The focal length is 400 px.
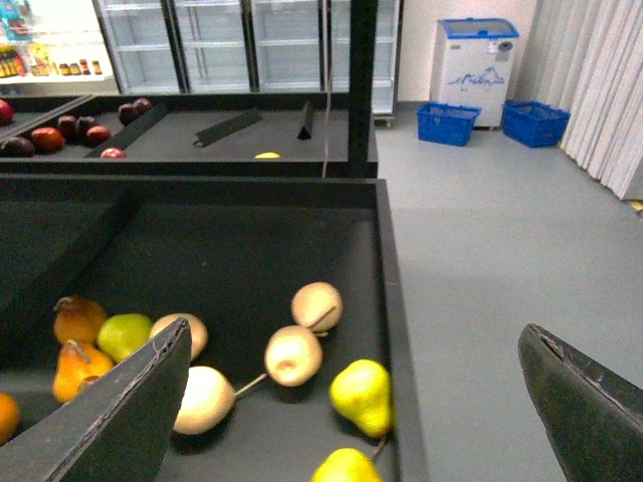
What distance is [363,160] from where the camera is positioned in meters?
0.90

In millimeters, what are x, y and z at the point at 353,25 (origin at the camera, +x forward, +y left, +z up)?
(778, -61, 432)

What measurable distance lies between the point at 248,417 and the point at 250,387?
0.132 ft

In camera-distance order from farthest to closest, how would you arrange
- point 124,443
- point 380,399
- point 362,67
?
1. point 362,67
2. point 380,399
3. point 124,443

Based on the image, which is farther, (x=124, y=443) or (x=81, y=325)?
(x=81, y=325)

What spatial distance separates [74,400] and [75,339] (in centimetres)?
61.0

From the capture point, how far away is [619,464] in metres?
0.07

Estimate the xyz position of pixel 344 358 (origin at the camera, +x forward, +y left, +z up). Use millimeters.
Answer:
(579, -32, -164)

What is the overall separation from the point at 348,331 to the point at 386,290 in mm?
89

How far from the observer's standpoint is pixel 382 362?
571mm

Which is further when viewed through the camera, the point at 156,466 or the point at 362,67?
the point at 362,67

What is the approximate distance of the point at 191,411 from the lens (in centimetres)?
46.4

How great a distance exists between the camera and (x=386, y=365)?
0.56 meters

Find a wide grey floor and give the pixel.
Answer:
(481, 231)

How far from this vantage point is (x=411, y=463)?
1.291 feet

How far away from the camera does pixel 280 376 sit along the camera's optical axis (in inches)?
20.61

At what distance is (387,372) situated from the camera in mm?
536

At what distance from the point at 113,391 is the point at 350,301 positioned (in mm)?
637

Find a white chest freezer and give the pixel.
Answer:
[473,54]
